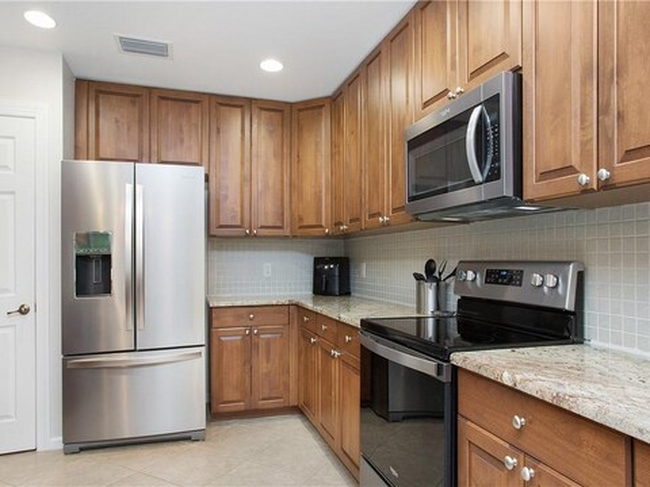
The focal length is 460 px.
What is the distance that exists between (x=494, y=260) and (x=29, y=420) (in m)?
2.85

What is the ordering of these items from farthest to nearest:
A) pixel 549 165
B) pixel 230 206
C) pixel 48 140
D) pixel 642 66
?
pixel 230 206 > pixel 48 140 > pixel 549 165 > pixel 642 66

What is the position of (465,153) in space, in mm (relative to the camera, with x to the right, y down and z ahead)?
(529, -339, 1696)

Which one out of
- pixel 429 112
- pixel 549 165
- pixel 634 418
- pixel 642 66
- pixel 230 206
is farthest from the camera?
pixel 230 206

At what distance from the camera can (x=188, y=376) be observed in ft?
9.80

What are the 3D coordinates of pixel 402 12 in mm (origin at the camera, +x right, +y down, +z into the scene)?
(389, -1150, 2257)

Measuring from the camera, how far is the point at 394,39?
240cm

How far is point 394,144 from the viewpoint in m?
2.37

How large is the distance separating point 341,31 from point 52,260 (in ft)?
7.24

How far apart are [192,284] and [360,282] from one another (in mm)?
1304

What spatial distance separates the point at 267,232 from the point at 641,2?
2.87 metres

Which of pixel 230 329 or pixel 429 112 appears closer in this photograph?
pixel 429 112

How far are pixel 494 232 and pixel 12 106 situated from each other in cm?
287

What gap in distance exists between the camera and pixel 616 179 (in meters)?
1.14

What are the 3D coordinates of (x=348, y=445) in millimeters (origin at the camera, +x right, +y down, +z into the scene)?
(123, 1041, 2342)

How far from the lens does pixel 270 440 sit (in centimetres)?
296

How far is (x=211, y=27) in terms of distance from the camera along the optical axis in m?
2.49

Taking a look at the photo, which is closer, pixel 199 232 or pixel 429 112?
pixel 429 112

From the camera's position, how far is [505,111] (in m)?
1.47

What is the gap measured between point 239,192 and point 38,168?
4.21 ft

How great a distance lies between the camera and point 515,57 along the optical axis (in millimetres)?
1481

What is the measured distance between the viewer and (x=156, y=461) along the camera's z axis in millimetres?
2679
